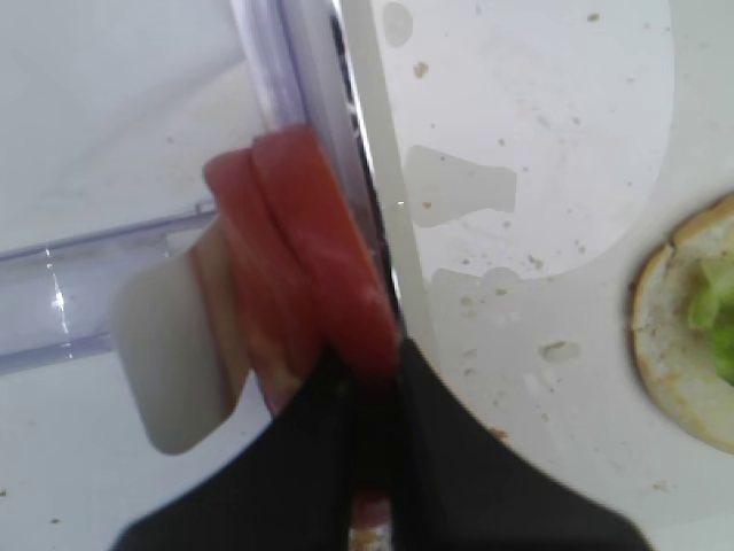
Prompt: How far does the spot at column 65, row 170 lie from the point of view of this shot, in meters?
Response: around 0.150m

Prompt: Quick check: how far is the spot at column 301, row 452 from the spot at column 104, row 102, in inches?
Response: around 4.4in

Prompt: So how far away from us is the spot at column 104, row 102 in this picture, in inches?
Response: around 5.7in

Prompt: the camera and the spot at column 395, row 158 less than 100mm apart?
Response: no

